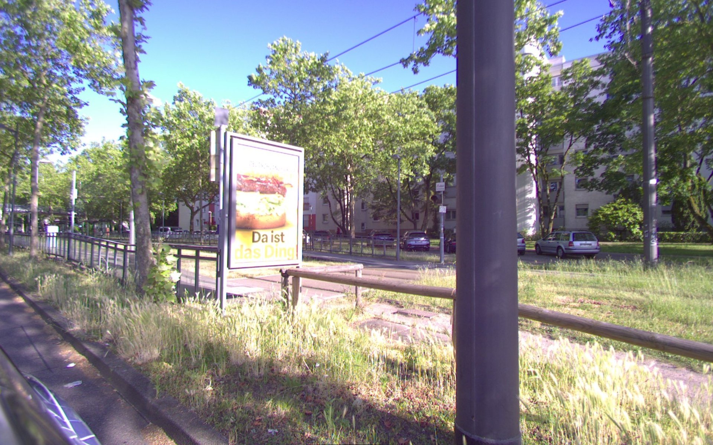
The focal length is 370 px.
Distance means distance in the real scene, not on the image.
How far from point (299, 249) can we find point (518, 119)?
4685 millimetres

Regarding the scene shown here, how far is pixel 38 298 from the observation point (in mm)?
7249

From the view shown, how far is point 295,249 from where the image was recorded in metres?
6.16

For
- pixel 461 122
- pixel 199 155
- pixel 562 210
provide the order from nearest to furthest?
pixel 461 122 < pixel 199 155 < pixel 562 210

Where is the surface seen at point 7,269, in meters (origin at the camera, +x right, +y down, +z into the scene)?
(-11.05, 1.53, 11.95)

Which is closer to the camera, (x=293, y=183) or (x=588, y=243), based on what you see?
(x=293, y=183)

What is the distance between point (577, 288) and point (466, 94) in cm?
830

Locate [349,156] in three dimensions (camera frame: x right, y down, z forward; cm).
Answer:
(-10, -524, 3089)

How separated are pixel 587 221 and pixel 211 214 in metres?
67.1

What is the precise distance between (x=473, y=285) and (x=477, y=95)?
7.36 meters

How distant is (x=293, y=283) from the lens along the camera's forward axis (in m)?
9.69

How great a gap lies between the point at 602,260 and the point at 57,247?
23.7 m

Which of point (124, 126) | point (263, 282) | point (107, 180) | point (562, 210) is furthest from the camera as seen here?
point (107, 180)

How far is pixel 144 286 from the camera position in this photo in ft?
26.8

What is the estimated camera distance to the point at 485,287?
8530 mm

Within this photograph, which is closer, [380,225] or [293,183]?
[293,183]

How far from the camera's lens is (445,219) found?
46.6 metres

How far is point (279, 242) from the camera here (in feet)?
19.5

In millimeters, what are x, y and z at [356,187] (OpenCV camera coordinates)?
(533, -3378, 37586)

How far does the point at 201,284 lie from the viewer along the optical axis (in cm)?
910

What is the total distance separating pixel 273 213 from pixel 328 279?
498cm

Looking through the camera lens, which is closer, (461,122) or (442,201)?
(461,122)

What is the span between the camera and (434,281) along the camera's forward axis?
29.8 feet
